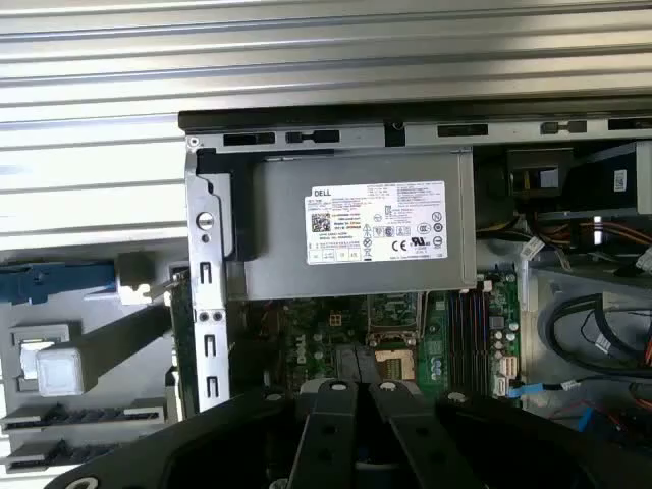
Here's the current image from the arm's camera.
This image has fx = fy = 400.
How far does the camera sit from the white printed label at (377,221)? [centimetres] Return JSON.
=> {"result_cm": 22.3}
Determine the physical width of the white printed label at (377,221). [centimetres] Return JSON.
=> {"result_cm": 4.2}
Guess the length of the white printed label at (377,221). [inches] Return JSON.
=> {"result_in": 3.0}
